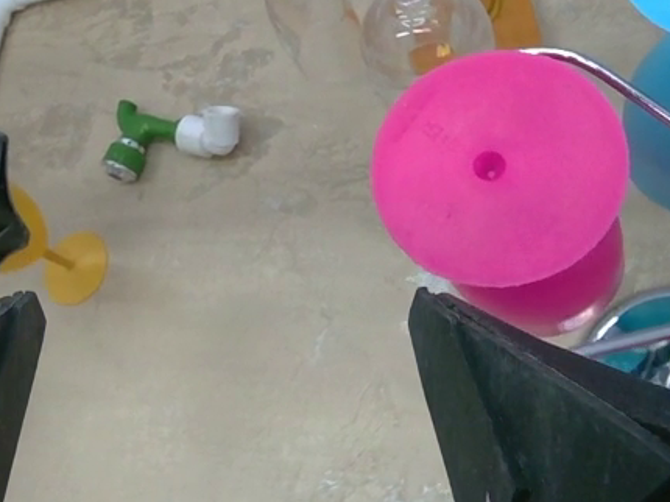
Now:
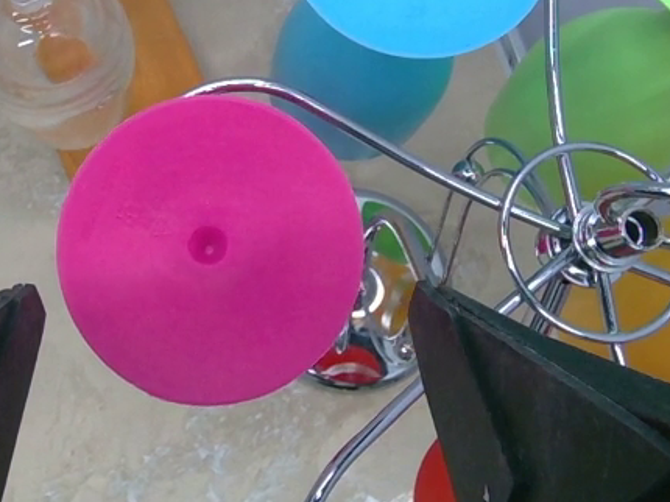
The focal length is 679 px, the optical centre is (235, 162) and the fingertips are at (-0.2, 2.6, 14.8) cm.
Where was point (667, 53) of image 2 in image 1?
out of view
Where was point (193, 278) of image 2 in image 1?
[473, 188]
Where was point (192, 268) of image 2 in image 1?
[473, 181]
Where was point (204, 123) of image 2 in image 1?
[508, 71]
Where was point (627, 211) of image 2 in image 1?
out of view
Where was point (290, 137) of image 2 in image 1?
[578, 93]
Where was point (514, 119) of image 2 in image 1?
out of view
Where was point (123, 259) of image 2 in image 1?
[420, 162]
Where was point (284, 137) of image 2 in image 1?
[573, 92]
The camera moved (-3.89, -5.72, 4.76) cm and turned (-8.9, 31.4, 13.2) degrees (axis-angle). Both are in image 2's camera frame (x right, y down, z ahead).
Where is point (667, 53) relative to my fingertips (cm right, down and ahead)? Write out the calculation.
Same point in image 1: out of view, so can't triangulate
Depth by eye ≈ 24.3 cm
Right of the camera ≈ 15.7 cm
Down from the camera ≈ -3.9 cm
Offset = (right, down, depth) - fingertips = (15.7, -3.9, 24.3) - (-0.2, 2.6, 14.8) = (15.9, -6.5, 9.5) cm
Would the fingertips close on that exact spot? no
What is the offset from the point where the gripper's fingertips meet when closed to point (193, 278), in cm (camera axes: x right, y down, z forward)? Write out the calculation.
Same point in image 1: (473, 188)
Lens distortion: small
Without the rotation = (473, 188) rotated by (8.9, -31.4, -13.2) degrees = (80, 71)
Parallax in y = 71 - 278 = -207 px
Pixels from centre = 71 - 162 = -91 px
Depth = (focal length * move down - pixels from centre * move ahead) / parallax = (679 * (-5.72) - (-91) * 4.76) / (-207) = (-3883.88 - (-433.16)) / (-207) = -3450.72 / (-207) = 16.7 cm
Right of the camera = (x - centre x) * depth / focal length = (193 - 235) * 16.7 / 679 = -1.0 cm
Down from the camera = (y - centre y) * depth / focal length = (278 - 162) * 16.7 / 679 = 2.9 cm
Offset = (right, down, depth) - fingertips = (-1.0, 2.9, 16.7) - (-0.2, 2.6, 14.8) = (-0.8, 0.3, 1.9) cm
Would the fingertips close on that exact spot? maybe
